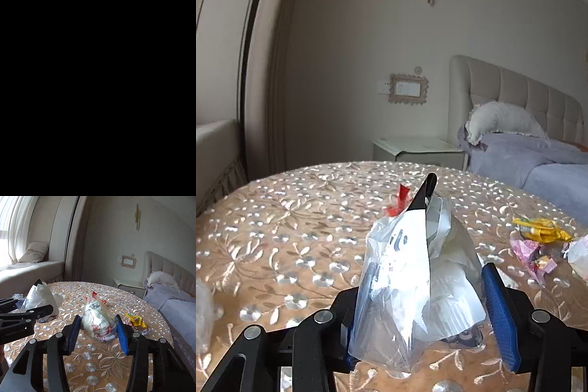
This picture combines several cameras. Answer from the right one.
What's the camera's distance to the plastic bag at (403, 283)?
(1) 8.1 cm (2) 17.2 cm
(1) 8.1 cm
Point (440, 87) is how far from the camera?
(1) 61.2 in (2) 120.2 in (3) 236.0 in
(1) 61.2 in
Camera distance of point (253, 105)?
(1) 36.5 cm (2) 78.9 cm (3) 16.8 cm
(2) 78.9 cm
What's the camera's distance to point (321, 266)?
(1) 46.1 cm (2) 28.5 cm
(2) 28.5 cm
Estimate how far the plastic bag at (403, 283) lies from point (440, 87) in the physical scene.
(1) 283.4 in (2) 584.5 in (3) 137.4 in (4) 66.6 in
(4) 66.6 in
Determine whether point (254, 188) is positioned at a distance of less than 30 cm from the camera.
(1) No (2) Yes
(1) No
